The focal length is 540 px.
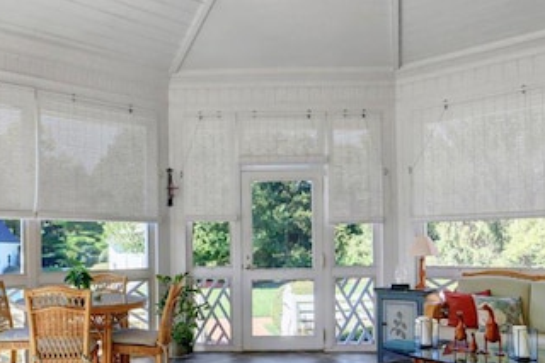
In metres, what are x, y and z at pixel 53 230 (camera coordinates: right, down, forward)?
(-2.10, 0.46, 4.88)

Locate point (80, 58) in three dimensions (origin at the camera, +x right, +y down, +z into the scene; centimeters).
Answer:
(-190, -121, 525)

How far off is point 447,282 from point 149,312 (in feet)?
10.4

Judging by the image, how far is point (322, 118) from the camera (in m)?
6.32

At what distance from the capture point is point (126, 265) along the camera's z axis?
5538 millimetres

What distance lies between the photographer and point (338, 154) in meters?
6.28

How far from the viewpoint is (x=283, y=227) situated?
6130 mm

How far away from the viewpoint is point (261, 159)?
6106mm

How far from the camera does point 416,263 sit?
6.09m

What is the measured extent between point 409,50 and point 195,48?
88.4 inches

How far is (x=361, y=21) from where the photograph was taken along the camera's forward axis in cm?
587

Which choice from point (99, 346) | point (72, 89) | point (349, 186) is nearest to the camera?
point (99, 346)

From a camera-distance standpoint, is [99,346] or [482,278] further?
[482,278]

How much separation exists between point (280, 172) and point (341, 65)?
4.34ft

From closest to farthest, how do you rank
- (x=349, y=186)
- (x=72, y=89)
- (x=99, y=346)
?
(x=99, y=346), (x=72, y=89), (x=349, y=186)

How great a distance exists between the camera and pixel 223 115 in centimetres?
614

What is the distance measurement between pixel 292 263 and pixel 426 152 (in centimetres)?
184

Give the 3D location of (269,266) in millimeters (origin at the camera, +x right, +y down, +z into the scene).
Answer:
(-42, 962, 6060)

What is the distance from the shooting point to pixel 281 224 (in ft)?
20.1

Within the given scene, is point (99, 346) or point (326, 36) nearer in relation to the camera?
point (99, 346)

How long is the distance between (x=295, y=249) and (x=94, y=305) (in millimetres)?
2979

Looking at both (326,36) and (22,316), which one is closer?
(22,316)

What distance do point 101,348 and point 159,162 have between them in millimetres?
2566
